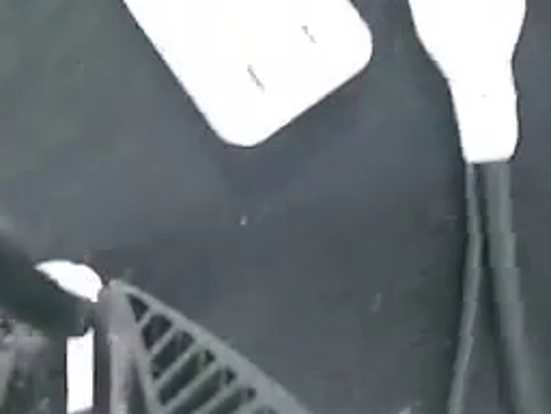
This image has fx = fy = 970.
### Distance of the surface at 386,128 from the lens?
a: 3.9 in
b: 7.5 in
b

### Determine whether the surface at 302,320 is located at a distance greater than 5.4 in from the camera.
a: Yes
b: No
a

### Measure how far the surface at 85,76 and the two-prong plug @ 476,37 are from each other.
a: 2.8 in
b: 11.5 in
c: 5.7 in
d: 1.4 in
a

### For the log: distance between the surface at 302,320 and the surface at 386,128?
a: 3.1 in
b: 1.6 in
b

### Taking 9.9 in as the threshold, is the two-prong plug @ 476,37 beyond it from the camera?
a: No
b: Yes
a

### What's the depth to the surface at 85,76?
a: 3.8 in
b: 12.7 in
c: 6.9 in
c

